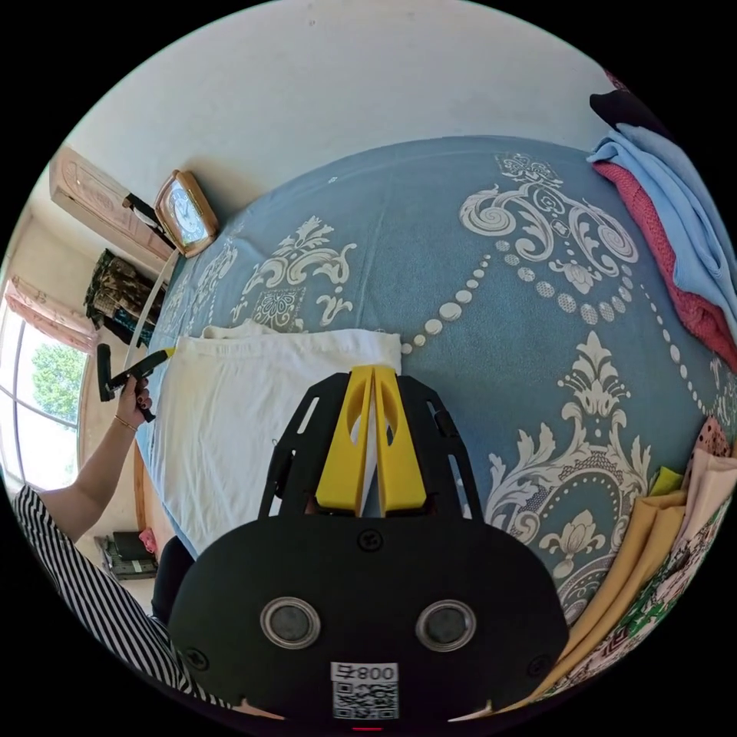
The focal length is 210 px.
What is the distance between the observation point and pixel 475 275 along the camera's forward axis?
0.661 feet

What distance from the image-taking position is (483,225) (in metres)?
0.212

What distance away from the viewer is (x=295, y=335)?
273mm

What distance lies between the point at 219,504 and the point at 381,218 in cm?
51.5

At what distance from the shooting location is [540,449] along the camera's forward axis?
0.136 m

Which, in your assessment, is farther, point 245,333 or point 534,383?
point 245,333

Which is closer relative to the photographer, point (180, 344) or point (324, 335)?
point (324, 335)

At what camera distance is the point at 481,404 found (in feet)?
0.551

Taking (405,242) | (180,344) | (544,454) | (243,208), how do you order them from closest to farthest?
(544,454), (405,242), (180,344), (243,208)

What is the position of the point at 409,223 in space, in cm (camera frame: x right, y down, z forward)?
(5.5, -21.6, 25.9)

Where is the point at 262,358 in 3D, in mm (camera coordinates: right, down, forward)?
(-157, -25, 287)

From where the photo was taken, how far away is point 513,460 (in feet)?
0.469

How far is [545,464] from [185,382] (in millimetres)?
629

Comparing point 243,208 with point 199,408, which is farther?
point 243,208

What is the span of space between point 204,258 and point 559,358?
109.3 cm

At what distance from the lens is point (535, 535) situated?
0.116 meters

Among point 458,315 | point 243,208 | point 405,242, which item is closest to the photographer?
point 458,315

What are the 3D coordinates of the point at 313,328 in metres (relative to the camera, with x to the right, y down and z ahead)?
(-0.075, -0.062, 0.273)

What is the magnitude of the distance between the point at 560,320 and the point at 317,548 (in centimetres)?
24.3

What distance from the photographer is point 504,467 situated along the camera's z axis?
0.145m

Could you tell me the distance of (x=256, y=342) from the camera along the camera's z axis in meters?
0.302

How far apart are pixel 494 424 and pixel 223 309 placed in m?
0.548

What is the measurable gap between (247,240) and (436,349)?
60.6 centimetres
